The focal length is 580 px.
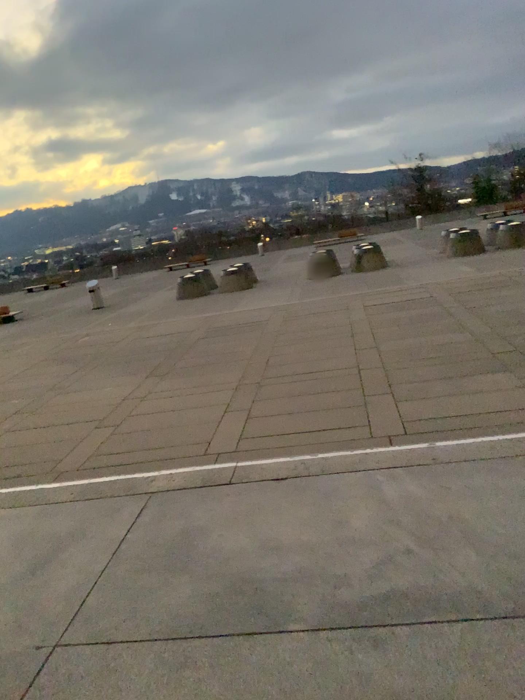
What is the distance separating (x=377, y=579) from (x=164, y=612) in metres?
0.94

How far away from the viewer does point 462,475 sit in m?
3.33

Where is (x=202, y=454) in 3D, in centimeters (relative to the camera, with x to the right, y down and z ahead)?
(-46, 87, 453)

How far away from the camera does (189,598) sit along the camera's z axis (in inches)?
103

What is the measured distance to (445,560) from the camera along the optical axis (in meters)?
2.57

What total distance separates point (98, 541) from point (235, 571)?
3.05 feet

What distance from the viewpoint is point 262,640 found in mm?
2283

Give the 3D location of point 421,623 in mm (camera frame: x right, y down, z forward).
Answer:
(611, 1074, 2221)

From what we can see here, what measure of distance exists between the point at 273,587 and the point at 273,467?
1.33m

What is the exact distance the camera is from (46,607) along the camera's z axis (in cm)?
272

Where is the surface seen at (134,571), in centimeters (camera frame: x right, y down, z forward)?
(-63, 114, 290)

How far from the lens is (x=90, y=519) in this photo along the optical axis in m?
3.52

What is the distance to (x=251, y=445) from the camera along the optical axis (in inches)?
178

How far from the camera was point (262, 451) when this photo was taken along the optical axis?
441 centimetres

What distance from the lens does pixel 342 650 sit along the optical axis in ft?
7.10

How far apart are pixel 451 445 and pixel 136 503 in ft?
6.55
